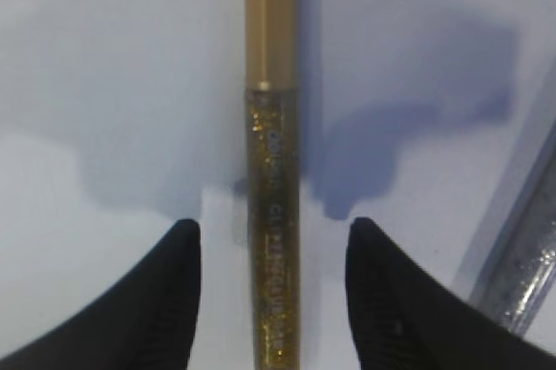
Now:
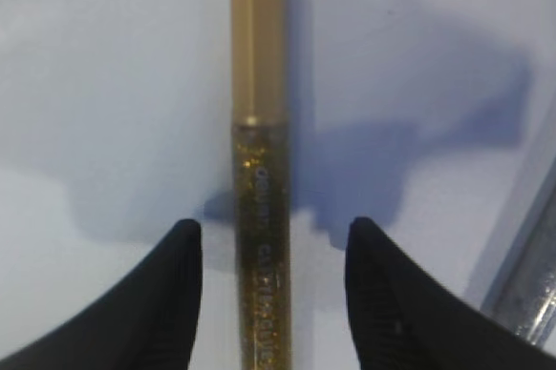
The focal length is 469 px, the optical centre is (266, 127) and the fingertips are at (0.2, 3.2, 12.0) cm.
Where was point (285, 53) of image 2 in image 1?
[295, 23]
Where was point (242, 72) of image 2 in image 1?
[255, 40]
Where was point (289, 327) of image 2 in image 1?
[298, 286]
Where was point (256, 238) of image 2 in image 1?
[268, 199]
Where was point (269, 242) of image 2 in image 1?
[280, 203]
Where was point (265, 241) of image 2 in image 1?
[276, 201]
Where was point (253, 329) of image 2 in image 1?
[265, 286]
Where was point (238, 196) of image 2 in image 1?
[251, 159]
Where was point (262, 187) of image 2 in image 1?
[274, 149]
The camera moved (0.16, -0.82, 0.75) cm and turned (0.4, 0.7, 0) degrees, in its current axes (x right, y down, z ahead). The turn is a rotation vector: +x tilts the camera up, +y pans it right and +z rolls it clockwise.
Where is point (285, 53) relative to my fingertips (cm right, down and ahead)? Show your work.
Match in image 1: (295, 23)
Lens distortion: small
With the camera's turn undone = (295, 23) rotated by (-0.4, -0.7, 0) degrees = (289, 26)
Parallax in y = 26 - 53 = -27 px
Pixels from centre = 26 - 127 = -101 px
Depth = (focal length · move down - pixels from centre · move ahead) / parallax = (469 · (-0.82) - (-101) · 0.75) / (-27) = (-384.58 - (-75.75)) / (-27) = -308.83 / (-27) = 11.4 cm
Right of the camera = (x - centre x) · depth / focal length = (285 - 266) · 11.4 / 469 = 0.5 cm
Down from the camera = (y - centre y) · depth / focal length = (53 - 127) · 11.4 / 469 = -1.8 cm
Offset = (right, down, depth) - fingertips = (0.5, -1.8, 11.4) - (0.2, 3.2, 12.0) = (0.3, -5.0, -0.6) cm
Between the fingers? no
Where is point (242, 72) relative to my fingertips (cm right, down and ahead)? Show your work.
Match in image 1: (255, 40)
Lens distortion: small
With the camera's turn undone = (255, 40) rotated by (-0.4, -0.7, 0) degrees = (249, 43)
Parallax in y = 43 - 72 = -29 px
Pixels from centre = 43 - 127 = -84 px
Depth = (focal length · move down - pixels from centre · move ahead) / parallax = (469 · (-0.82) - (-84) · 0.75) / (-29) = (-384.58 - (-63)) / (-29) = -321.58 / (-29) = 11.1 cm
Right of the camera = (x - centre x) · depth / focal length = (242 - 266) · 11.1 / 469 = -0.6 cm
Down from the camera = (y - centre y) · depth / focal length = (72 - 127) · 11.1 / 469 = -1.3 cm
Offset = (right, down, depth) - fingertips = (-0.6, -1.3, 11.1) - (0.2, 3.2, 12.0) = (-0.8, -4.5, -0.9) cm
Between the fingers? no
